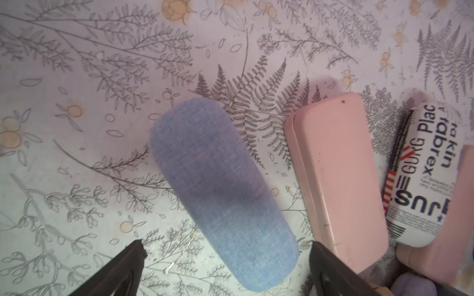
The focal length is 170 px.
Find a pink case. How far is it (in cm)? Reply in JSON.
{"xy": [326, 131], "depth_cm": 14.2}
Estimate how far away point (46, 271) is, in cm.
12.2
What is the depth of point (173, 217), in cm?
14.3
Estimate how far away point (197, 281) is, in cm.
15.2
